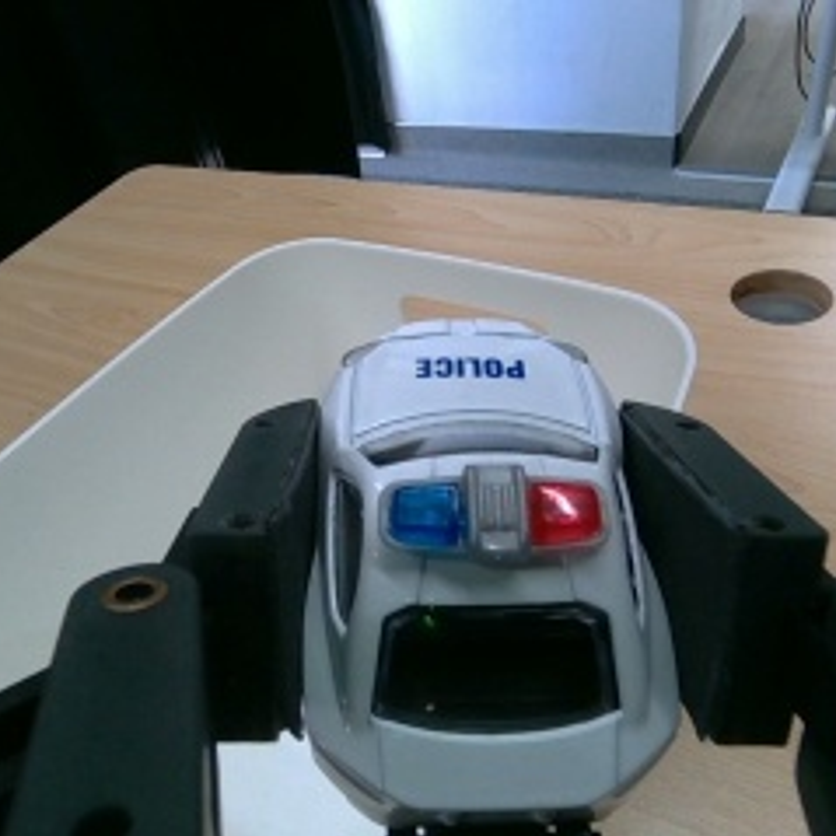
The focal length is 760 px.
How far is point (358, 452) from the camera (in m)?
0.085
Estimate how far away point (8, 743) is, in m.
0.065
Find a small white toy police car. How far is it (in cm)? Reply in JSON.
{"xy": [491, 683], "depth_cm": 7.8}
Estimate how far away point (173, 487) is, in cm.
32.9
